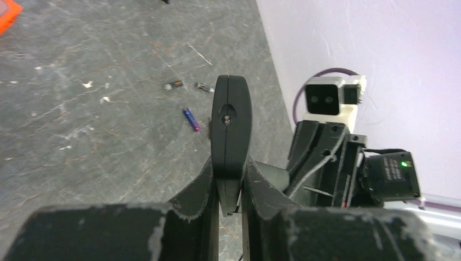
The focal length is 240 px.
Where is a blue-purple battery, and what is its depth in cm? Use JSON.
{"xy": [186, 111], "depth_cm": 38.8}
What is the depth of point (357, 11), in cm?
64.6
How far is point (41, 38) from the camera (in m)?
0.240
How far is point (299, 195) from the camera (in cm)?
21.2
